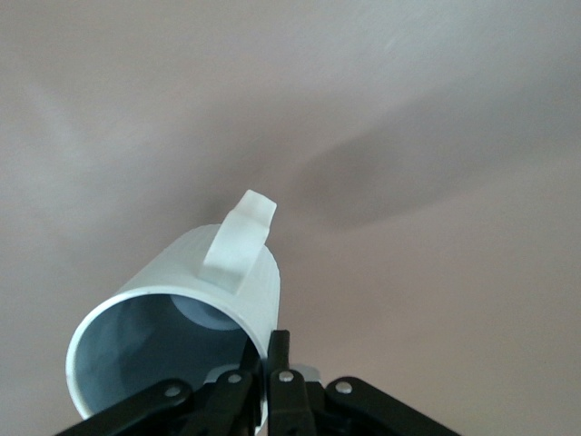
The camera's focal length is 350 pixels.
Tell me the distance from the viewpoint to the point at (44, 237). 38.0 cm.
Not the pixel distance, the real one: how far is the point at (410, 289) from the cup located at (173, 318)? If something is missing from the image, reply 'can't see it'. 24.9 cm.
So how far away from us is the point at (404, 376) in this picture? 41.4 cm.
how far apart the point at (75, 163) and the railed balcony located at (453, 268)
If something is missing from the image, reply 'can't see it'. can't see it
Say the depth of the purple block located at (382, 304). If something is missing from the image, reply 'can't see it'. can't see it
